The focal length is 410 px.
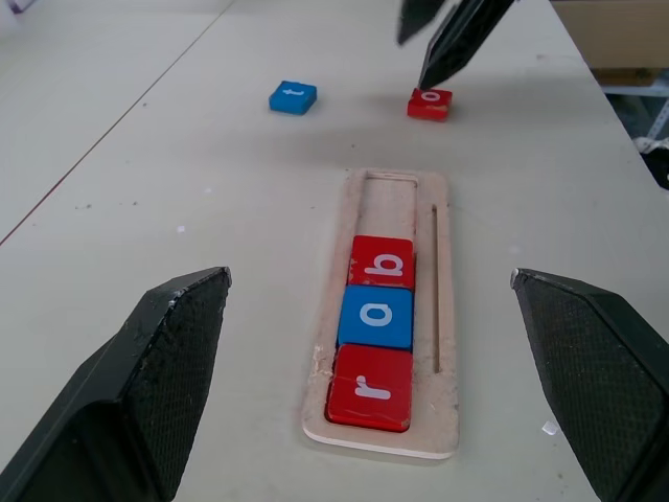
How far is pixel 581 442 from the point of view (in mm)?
76

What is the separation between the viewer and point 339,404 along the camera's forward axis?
0.16m

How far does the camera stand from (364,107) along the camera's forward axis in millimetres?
326

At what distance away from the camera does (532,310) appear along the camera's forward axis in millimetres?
91

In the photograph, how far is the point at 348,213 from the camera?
0.24m

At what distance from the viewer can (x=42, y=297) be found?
20.4 cm

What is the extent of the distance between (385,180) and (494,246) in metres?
0.08

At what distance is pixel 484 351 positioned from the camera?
0.18 meters

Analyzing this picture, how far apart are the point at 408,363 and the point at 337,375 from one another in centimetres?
2.9

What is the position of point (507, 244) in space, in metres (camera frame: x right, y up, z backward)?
(0.094, 0.004, -0.224)

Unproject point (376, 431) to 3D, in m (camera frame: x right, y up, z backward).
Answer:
(0.016, -0.068, -0.154)

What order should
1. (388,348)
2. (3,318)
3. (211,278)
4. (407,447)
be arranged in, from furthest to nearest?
(3,318) > (388,348) > (407,447) > (211,278)

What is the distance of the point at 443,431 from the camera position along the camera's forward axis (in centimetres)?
15.3

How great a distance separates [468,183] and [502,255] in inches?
2.42

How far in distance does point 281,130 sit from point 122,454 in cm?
27.3

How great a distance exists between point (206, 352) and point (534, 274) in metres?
0.07

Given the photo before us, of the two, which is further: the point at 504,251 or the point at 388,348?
the point at 504,251

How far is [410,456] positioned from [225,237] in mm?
146

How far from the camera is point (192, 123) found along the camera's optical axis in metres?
0.31

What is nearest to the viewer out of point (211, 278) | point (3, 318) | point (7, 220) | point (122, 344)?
point (122, 344)

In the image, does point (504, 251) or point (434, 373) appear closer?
point (434, 373)

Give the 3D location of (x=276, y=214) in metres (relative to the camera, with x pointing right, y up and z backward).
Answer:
(-0.035, 0.022, -0.243)

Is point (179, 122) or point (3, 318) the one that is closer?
point (3, 318)
